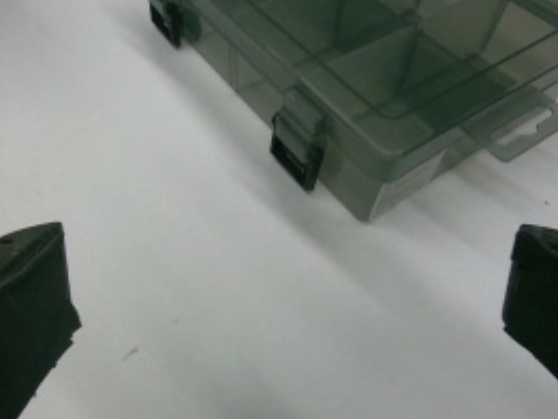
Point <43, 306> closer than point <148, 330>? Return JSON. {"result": true}
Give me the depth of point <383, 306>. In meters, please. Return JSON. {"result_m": 0.177}
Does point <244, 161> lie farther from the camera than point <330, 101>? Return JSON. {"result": true}
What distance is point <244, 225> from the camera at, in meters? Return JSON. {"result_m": 0.194}
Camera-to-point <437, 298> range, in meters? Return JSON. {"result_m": 0.181}
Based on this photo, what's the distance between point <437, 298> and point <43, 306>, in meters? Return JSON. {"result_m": 0.146}
